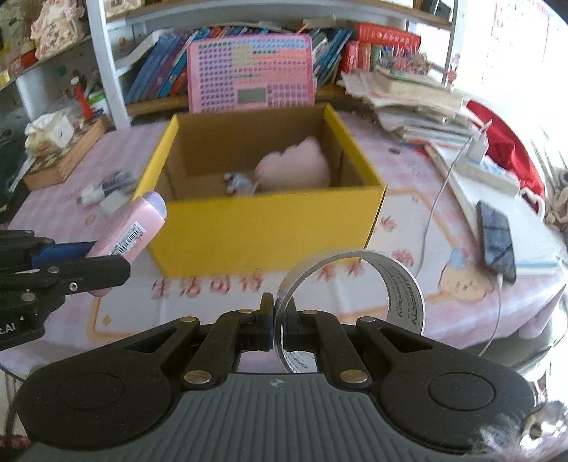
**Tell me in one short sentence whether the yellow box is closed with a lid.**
No, the yellow box is open at the top.

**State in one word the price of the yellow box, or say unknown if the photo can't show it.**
Unknown.

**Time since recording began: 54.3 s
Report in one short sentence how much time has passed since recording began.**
54.3 s have passed since recording began.

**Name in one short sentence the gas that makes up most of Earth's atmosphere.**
Nitrogen makes up most of Earth's atmosphere.

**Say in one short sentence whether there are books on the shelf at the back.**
Yes, there are books on the shelf at the back.

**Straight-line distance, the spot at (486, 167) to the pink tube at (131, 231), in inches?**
About 24.8 inches.

